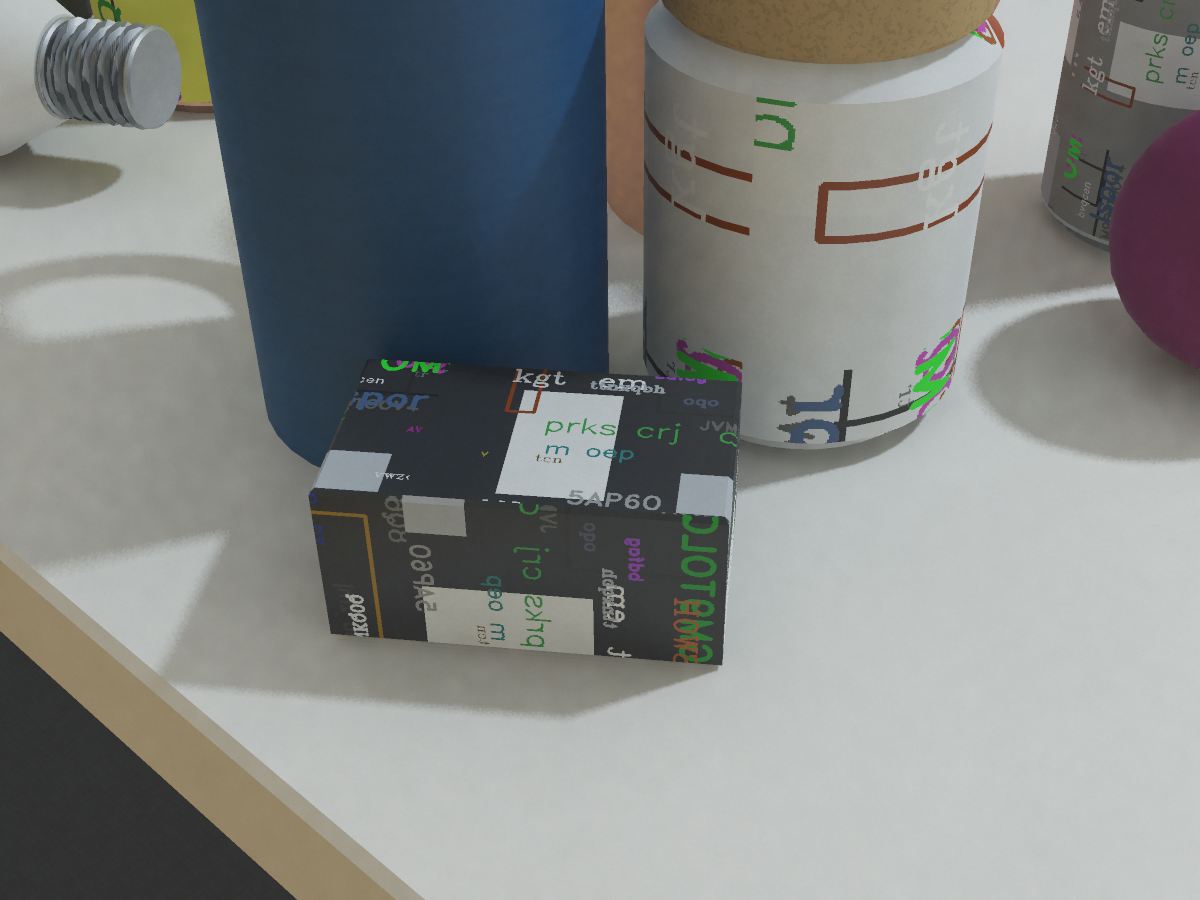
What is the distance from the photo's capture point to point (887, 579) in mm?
276

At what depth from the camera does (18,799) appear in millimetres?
1153

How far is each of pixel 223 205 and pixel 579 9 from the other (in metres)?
0.159

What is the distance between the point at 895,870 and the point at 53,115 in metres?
0.283

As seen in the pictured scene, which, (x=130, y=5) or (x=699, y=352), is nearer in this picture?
(x=699, y=352)

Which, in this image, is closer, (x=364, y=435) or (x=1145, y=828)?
(x=1145, y=828)

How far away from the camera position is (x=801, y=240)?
0.272 meters

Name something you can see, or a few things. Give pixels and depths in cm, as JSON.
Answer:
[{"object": "box", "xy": [531, 510], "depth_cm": 24.3}]

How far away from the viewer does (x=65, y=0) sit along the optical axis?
1.559 feet

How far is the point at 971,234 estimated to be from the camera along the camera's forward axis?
0.291 m

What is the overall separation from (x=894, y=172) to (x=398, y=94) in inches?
3.33

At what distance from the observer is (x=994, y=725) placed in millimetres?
249

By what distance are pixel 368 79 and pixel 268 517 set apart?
0.088 m

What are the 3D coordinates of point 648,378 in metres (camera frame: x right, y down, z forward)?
(0.008, -0.012, 0.271)

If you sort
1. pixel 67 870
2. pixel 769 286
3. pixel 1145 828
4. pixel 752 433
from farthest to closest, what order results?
pixel 67 870 > pixel 752 433 > pixel 769 286 > pixel 1145 828

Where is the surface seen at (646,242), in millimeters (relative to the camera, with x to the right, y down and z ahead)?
(9, -40, 302)

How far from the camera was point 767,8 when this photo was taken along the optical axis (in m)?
0.252

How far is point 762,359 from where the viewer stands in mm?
289
